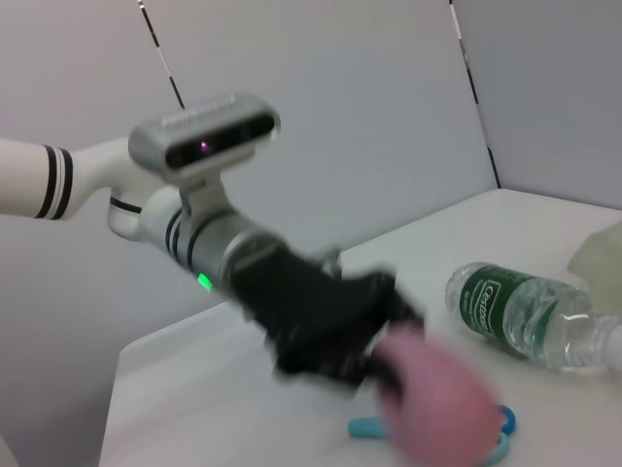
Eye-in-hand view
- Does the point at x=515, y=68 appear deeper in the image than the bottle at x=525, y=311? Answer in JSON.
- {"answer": true}
